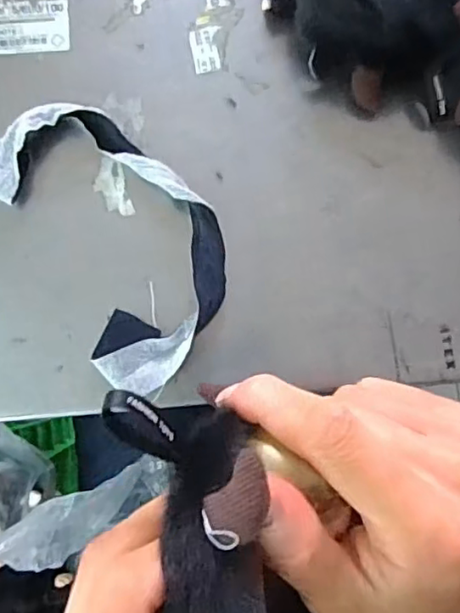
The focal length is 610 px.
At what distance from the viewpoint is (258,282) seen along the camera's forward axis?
1.072 feet

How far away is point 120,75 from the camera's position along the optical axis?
33.3cm

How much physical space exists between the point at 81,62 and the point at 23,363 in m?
0.17

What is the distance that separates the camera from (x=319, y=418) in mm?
189

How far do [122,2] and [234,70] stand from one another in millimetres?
75

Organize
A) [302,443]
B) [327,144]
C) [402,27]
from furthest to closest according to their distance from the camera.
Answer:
[327,144] → [402,27] → [302,443]

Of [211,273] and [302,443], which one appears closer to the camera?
[302,443]

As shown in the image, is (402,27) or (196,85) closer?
(402,27)

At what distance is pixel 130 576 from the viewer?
0.18 m

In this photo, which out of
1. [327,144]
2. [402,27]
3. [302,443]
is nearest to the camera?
[302,443]

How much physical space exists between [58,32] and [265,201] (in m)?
0.15

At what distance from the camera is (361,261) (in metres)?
0.33

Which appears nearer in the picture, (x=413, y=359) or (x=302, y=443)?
(x=302, y=443)

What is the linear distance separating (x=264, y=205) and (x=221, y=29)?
0.344 ft

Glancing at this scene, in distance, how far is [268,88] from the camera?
33.5cm

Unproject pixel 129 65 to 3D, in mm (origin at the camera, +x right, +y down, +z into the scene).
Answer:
(-56, -135, 335)

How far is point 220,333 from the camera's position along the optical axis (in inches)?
12.76

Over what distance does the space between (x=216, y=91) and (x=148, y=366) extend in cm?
15.6

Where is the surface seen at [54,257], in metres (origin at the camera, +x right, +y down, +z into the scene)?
(-0.093, -0.026, 0.322)

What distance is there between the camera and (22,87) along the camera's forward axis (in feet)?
1.09

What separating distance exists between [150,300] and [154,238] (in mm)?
34

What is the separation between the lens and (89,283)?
321 millimetres

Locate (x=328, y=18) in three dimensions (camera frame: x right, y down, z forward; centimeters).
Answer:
(5.1, -14.8, 30.7)
